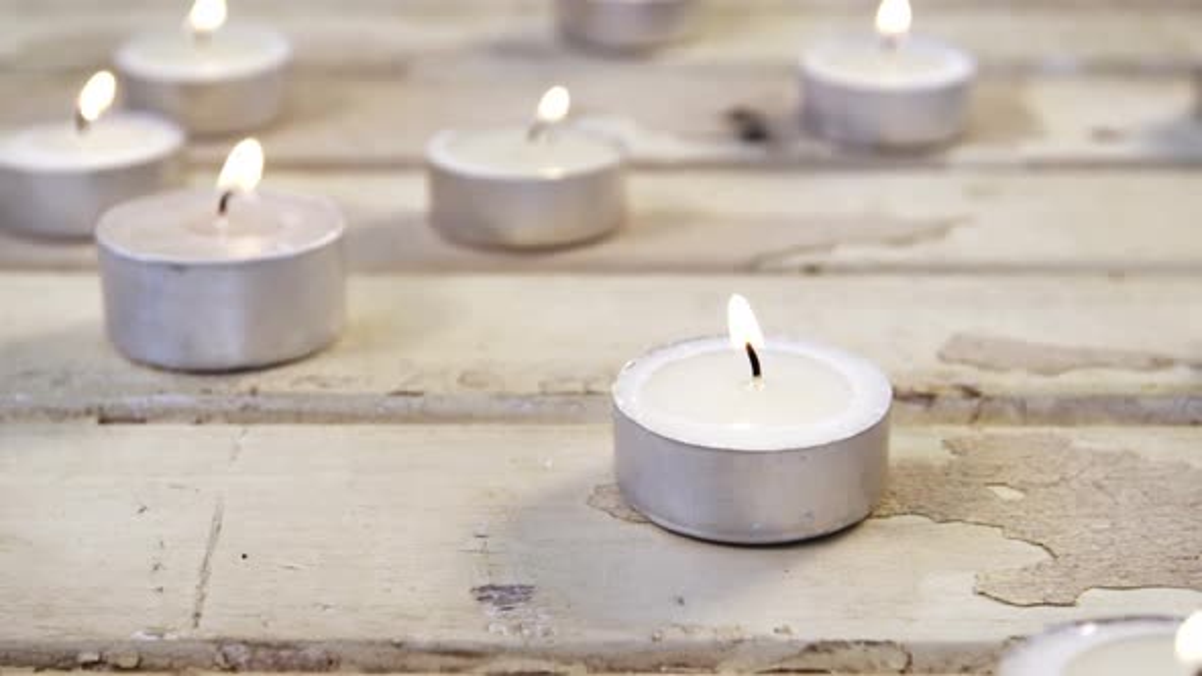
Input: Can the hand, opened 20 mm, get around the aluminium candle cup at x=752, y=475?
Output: No
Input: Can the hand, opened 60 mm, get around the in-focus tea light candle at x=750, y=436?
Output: Yes
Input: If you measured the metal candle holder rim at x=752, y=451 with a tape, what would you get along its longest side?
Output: 39 mm
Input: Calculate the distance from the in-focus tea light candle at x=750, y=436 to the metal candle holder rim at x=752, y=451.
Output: 5 mm
